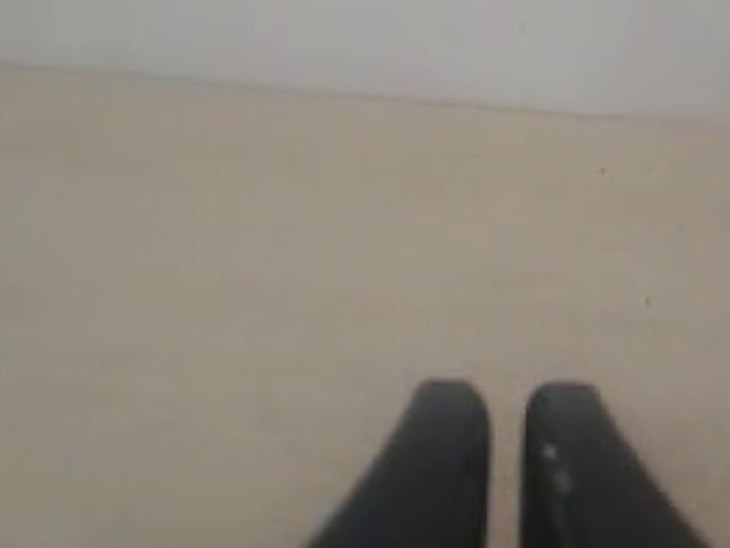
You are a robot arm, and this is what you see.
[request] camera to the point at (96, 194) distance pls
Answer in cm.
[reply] Roughly 57.5 centimetres.
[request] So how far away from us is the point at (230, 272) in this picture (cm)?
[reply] The camera is 53.2 centimetres from the point at (230, 272).
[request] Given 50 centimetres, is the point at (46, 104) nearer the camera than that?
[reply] No
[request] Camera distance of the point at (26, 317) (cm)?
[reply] The point at (26, 317) sits about 49.7 centimetres away.
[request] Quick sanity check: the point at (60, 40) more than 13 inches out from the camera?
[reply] Yes
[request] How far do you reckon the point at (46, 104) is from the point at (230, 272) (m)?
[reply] approx 0.163 metres
